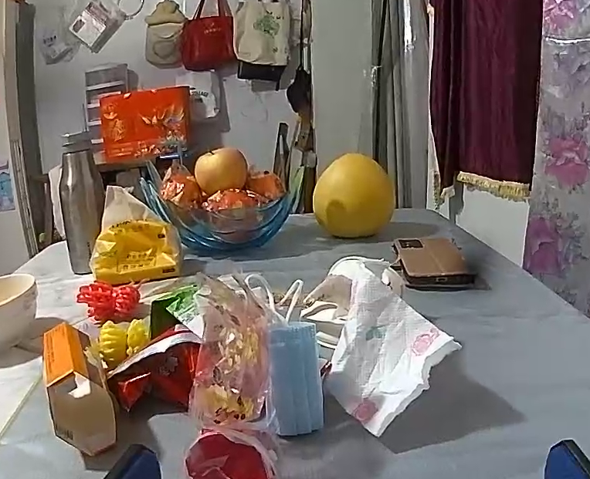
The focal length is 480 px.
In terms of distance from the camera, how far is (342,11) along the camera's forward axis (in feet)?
7.601

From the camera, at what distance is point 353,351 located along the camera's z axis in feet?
1.070

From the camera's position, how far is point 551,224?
2.373ft

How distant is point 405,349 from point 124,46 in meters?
2.636

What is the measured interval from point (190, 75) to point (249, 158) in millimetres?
591

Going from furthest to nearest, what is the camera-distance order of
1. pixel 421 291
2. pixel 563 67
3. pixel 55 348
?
pixel 563 67
pixel 421 291
pixel 55 348

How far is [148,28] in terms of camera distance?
7.835 ft

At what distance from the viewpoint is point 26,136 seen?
2.396 meters

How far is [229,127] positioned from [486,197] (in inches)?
71.45

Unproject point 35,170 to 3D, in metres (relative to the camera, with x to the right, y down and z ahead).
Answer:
(-1.536, -0.456, 2.499)

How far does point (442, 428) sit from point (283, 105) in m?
2.462

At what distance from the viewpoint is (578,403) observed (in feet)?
0.961

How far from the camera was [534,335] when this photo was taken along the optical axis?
404mm

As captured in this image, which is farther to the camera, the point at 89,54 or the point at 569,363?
the point at 89,54

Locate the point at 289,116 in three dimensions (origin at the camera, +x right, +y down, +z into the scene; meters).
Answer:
(-0.039, -0.693, 2.609)

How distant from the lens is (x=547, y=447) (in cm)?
25.5

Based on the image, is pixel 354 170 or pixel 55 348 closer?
pixel 55 348

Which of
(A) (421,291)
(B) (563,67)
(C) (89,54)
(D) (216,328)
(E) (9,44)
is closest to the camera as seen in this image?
(D) (216,328)

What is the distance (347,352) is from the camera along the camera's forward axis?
12.88 inches

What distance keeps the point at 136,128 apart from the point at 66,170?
166.1 centimetres

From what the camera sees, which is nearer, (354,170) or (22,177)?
(354,170)

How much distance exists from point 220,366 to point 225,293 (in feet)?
0.158

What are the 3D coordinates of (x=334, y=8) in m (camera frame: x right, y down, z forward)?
(0.172, -1.232, 2.312)
